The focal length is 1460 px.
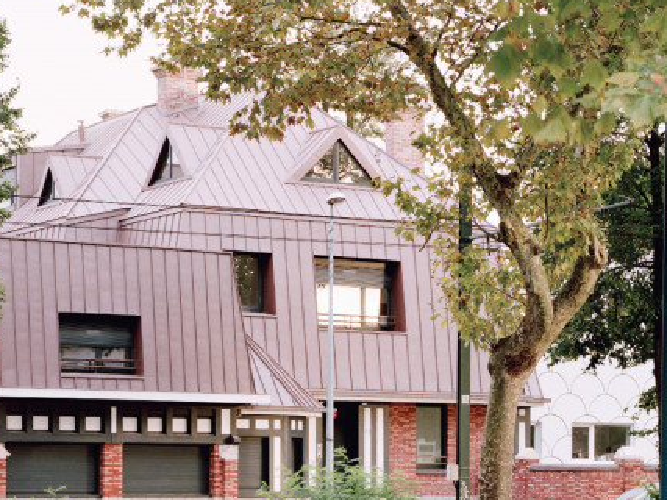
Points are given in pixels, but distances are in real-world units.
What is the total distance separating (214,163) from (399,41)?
18847 mm

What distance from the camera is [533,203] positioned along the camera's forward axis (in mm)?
21789

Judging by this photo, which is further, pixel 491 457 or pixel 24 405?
pixel 24 405

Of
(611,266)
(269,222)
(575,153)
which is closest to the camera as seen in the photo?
(575,153)

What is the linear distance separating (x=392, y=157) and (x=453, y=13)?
1009 inches

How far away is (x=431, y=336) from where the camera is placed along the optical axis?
39.2 metres

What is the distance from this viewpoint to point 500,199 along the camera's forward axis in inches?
850

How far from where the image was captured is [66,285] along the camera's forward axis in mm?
32299

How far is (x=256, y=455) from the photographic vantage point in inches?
1442

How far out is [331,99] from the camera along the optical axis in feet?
66.6

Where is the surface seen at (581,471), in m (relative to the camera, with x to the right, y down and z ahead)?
(5.98, 5.33, 35.52)

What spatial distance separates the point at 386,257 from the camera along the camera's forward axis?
38.8m

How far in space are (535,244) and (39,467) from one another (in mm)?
14807

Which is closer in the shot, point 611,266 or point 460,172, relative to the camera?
point 460,172

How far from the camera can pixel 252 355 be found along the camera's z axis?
116 feet

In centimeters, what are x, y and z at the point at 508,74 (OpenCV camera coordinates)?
(68, -69, 572)

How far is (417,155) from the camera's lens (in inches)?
1805

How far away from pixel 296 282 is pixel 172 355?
5287mm

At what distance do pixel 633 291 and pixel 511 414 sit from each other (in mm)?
6878

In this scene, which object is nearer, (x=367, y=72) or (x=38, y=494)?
(x=367, y=72)

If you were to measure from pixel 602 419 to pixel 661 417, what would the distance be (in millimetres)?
24152

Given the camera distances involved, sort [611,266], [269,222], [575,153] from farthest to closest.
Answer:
[269,222] > [611,266] > [575,153]

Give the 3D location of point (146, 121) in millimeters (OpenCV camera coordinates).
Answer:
(-5881, -4045, 45487)
